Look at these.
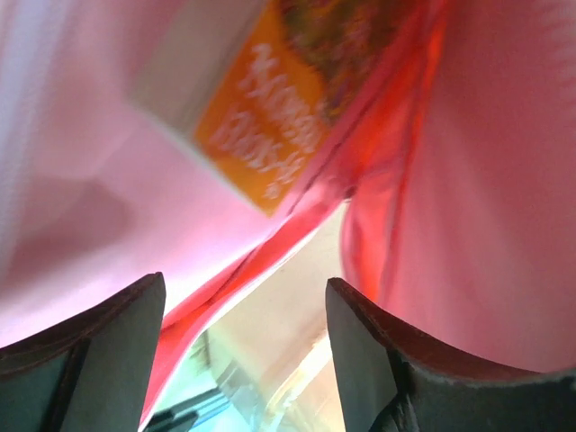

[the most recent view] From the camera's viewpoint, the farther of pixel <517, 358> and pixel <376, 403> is pixel <517, 358>.
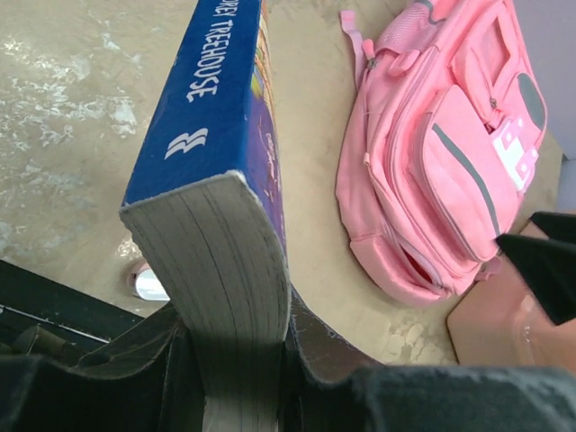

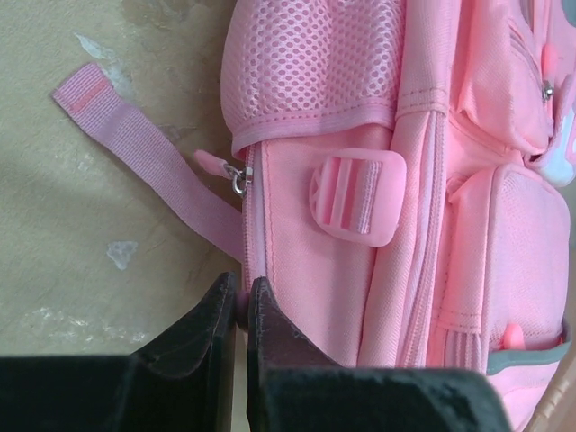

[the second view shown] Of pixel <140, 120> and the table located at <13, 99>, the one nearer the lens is the table located at <13, 99>.
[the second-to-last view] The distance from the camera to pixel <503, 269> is 26.1 inches.
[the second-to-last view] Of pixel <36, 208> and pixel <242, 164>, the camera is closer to pixel <242, 164>.
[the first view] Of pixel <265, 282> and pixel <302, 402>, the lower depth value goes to pixel <302, 402>.
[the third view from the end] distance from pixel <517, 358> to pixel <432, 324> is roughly 1.8 inches
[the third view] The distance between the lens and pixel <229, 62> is 6.2 inches.
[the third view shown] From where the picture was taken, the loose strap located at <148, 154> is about 8.3 inches away.
